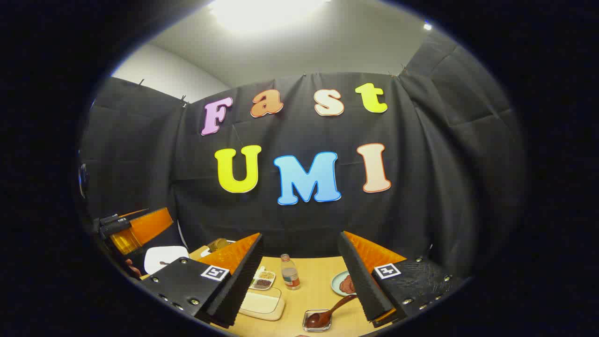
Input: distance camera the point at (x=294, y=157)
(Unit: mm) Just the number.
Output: 827
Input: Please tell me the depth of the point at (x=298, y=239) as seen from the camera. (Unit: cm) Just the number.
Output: 77.1
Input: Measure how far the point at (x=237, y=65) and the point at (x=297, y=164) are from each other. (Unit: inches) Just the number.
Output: 83.7
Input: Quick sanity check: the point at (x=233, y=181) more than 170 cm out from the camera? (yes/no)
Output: no
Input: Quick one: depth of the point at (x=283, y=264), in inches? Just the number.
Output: 17.1
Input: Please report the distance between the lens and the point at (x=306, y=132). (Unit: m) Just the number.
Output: 0.841
